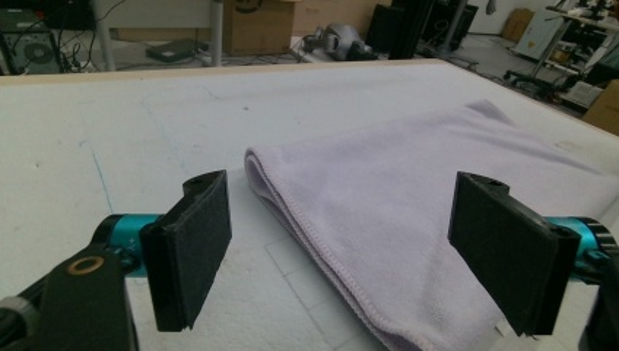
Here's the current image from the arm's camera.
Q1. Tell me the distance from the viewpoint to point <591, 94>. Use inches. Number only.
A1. 102.3

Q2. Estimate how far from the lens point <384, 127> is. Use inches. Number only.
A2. 13.9

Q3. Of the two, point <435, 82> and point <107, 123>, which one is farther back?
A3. point <435, 82>

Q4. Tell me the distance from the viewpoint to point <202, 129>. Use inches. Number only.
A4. 11.4

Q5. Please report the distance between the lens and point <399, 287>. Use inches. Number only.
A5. 7.4

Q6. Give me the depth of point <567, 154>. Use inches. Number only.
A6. 15.4

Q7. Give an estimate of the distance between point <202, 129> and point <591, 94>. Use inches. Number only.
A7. 134.3

